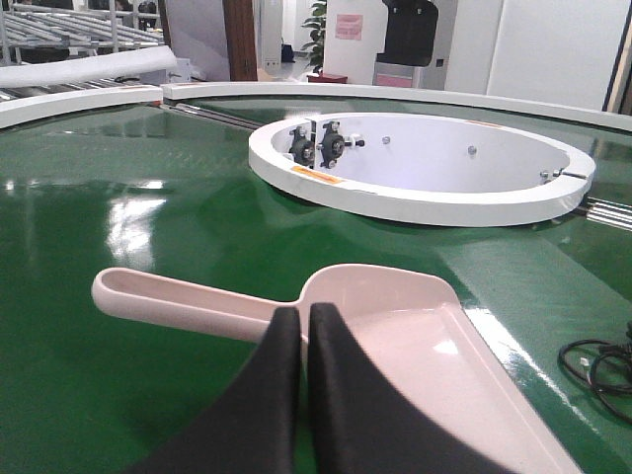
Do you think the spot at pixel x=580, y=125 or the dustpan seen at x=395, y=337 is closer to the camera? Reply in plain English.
Between the spot at pixel x=580, y=125 and the dustpan seen at x=395, y=337, the one closer to the camera is the dustpan seen at x=395, y=337.
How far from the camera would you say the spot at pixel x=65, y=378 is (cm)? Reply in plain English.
In camera coordinates, the spot at pixel x=65, y=378 has a depth of 33.8 centimeters.
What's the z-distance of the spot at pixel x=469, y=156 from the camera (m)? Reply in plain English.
From the lens, the spot at pixel x=469, y=156 is about 1.121 meters away.
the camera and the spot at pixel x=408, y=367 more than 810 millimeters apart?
no
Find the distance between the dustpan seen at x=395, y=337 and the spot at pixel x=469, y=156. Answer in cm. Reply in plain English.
Straight-line distance, the dustpan seen at x=395, y=337 to the spot at pixel x=469, y=156: 82.0 centimeters.
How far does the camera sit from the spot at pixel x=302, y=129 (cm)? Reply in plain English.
Along the camera's viewing axis, the spot at pixel x=302, y=129 is 100.5 centimeters out.
